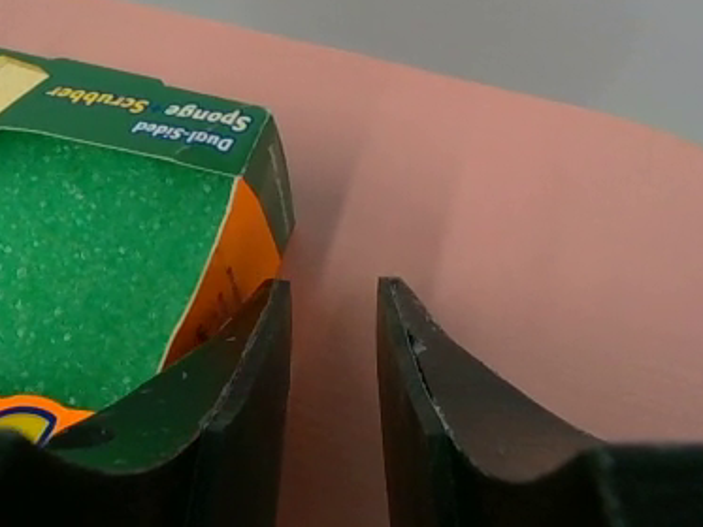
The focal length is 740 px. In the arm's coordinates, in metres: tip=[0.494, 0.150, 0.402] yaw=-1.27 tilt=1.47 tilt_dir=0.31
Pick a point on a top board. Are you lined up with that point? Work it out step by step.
Top board: at (596, 243)
Where the gripper would land if lowered straight down: (334, 323)
Gap right in the picture ~ 0.061 m
Gap up in the picture ~ 0.020 m
Picture right, in the arm's axes = (cos(yaw), sin(yaw)) = (cos(-1.27), sin(-1.27)) = (0.296, -0.955)
Picture up, in the arm's axes = (-sin(yaw), cos(yaw)) = (0.955, 0.296)
Move = gap right * picture right + gap up * picture up = 0.061 * (0.296, -0.955) + 0.020 * (0.955, 0.296) = (0.037, -0.052) m
New position = tip + move = (0.494, 0.150) + (0.037, -0.052) = (0.531, 0.098) m
Length of the move = sqrt(0.037**2 + (-0.052)**2) = 0.064 m
Lined up (within 0.02 m)? 0.064 >= 0.02, so no
